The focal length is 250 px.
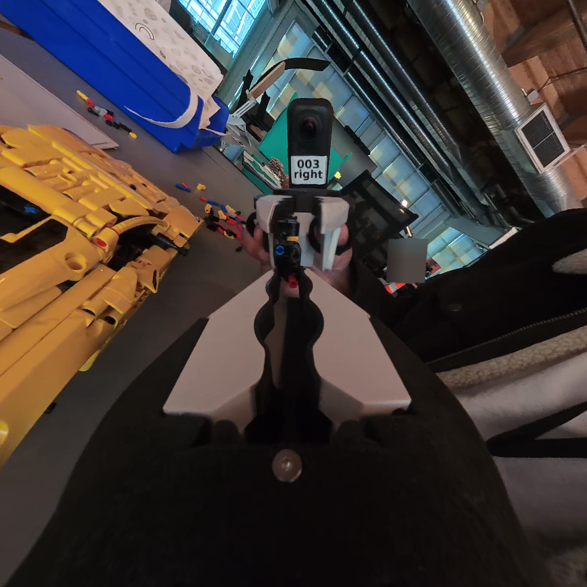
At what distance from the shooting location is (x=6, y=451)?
7.7cm

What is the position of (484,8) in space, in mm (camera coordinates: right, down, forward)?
(2189, -3270, 2837)

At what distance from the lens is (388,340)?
0.09m

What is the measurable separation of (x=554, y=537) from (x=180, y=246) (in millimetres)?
348

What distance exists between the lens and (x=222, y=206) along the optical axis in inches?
16.61

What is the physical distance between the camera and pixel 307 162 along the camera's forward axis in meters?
0.27

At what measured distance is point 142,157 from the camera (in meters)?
0.35

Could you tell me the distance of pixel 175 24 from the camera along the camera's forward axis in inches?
18.32

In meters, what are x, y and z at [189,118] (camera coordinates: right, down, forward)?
(-0.161, -0.272, 0.383)

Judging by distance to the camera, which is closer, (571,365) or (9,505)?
(9,505)

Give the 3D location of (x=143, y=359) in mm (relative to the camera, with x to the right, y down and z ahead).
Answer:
(-99, 43, 163)

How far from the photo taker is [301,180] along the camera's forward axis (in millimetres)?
280

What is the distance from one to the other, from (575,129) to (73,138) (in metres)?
4.99

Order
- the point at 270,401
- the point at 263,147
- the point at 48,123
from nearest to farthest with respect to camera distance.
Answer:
the point at 270,401, the point at 48,123, the point at 263,147

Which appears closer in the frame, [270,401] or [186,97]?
[270,401]

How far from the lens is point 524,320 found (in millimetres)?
260

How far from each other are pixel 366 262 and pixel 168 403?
2.72 metres

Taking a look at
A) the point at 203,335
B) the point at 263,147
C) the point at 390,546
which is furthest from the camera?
the point at 263,147

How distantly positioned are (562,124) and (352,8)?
3614 mm

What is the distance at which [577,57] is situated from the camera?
2.64m

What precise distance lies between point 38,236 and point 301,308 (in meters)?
0.27

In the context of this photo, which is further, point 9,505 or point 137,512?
point 9,505

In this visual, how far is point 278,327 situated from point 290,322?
1.8cm
